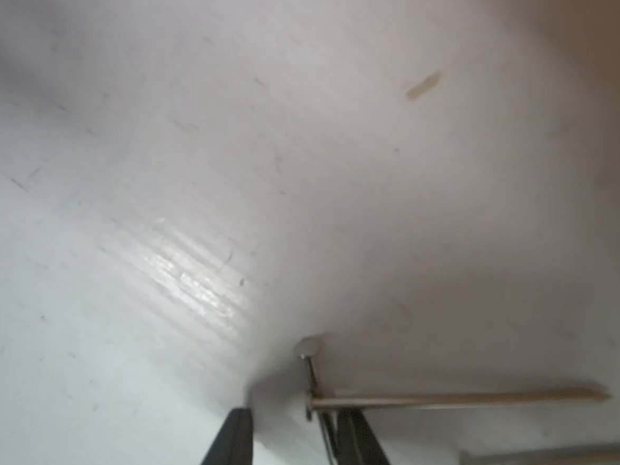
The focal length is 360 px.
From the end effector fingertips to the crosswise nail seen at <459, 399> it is 42 millimeters.
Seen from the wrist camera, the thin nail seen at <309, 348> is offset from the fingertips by 4 millimeters to the right.
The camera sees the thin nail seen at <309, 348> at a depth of 86 millimeters.
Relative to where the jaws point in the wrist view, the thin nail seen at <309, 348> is 24 millimeters up.
